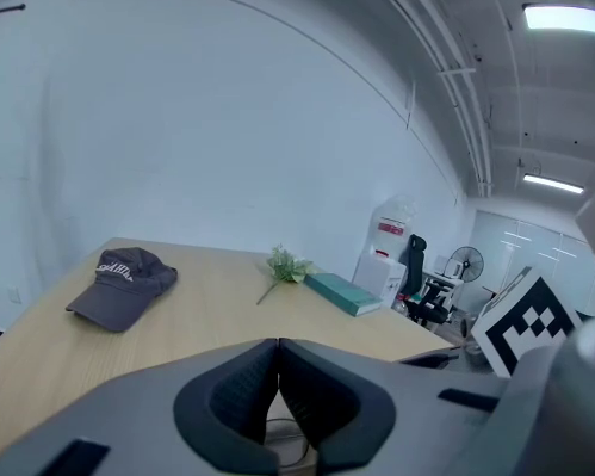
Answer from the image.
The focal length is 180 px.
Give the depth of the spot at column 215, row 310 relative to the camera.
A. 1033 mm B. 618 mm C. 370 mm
C
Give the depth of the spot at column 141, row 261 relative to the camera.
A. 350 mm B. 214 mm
A
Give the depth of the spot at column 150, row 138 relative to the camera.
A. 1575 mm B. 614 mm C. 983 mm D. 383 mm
B
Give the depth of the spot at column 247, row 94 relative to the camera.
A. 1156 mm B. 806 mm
B
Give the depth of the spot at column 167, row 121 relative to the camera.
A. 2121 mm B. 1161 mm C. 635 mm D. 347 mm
C
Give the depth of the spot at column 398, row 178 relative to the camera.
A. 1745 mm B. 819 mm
A
